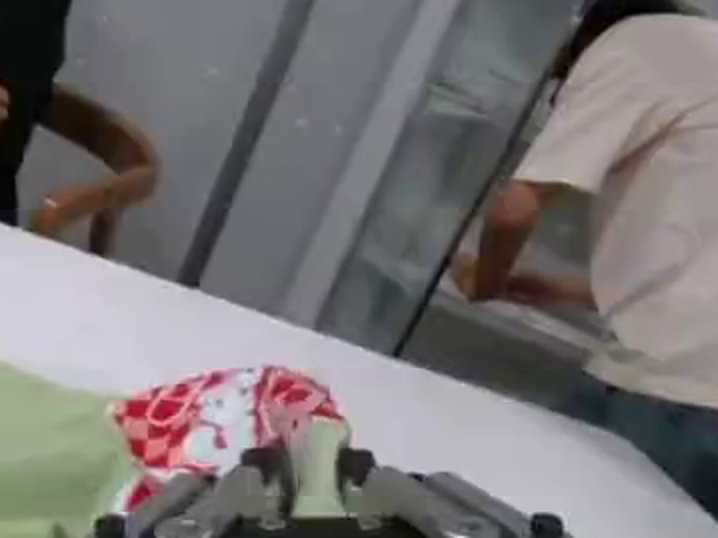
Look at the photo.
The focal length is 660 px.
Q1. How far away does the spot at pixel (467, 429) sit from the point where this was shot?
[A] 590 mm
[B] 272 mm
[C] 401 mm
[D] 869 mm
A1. [A]

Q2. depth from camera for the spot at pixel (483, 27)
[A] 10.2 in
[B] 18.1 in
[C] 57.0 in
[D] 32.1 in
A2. [C]

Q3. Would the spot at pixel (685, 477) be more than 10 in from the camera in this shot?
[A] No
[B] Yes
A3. [B]

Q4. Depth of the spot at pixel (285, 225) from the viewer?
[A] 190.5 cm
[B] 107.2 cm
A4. [A]

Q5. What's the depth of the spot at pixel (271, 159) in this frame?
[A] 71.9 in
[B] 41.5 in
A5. [A]

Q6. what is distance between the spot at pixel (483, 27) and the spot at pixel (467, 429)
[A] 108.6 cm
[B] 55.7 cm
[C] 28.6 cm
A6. [A]

